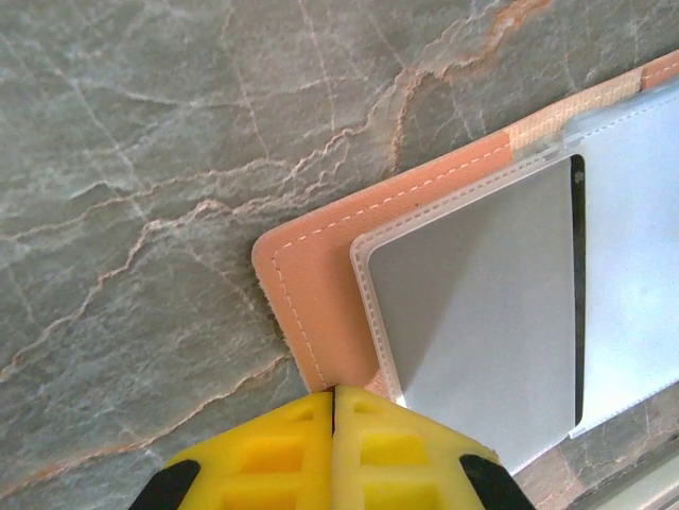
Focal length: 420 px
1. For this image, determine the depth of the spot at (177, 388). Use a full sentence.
Seen from the camera, the spot at (177, 388) lies at a depth of 0.081 m.
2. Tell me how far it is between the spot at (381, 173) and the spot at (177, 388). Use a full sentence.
The distance from the spot at (381, 173) to the spot at (177, 388) is 0.058 m.
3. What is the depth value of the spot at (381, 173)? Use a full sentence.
Relative to the camera, the spot at (381, 173) sits at a depth of 0.084 m.
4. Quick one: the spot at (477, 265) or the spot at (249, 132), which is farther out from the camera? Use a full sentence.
Ranking the spot at (249, 132) and the spot at (477, 265) by depth, the farther comes out as the spot at (477, 265).
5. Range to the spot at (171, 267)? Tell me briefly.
The spot at (171, 267) is at a depth of 0.073 m.
